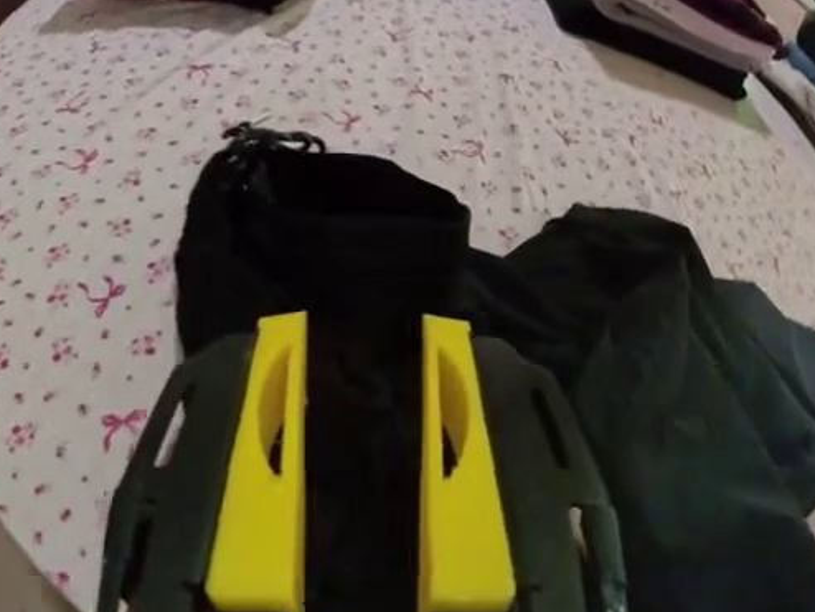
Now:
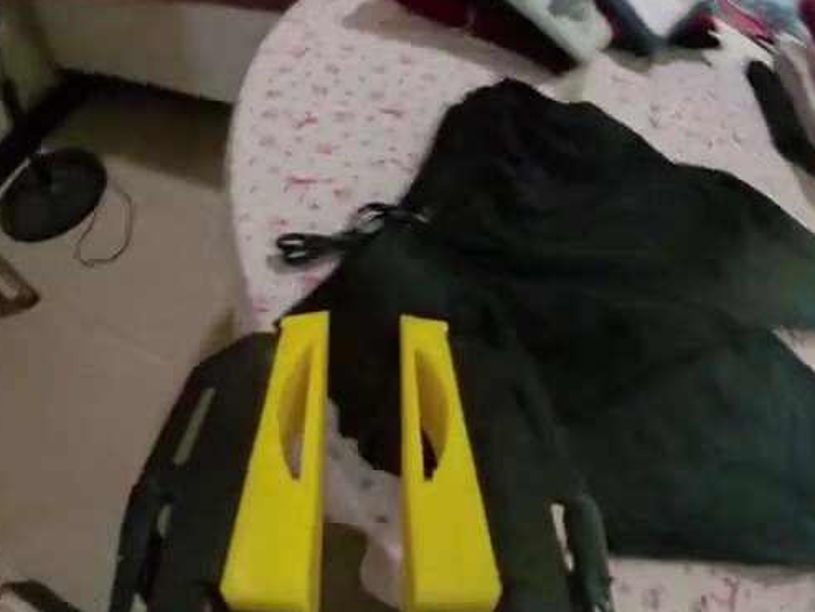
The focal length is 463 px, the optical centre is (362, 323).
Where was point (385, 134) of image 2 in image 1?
[58, 135]
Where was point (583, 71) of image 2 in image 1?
[304, 1]
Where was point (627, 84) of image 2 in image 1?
[365, 2]
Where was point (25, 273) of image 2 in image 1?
out of view
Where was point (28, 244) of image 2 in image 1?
out of view
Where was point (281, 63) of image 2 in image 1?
out of view
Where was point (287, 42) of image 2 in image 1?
out of view
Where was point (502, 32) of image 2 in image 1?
out of view
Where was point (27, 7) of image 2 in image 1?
out of view
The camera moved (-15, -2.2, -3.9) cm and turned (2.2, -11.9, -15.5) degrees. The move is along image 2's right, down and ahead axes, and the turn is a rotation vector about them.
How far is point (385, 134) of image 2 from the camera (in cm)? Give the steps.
Same point in image 1: (58, 135)
Lens distortion: too large to triangulate
Depth ≈ 39.5 cm
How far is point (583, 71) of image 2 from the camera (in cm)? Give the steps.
Same point in image 1: (304, 1)
Lens distortion: too large to triangulate
Depth ≈ 49.5 cm
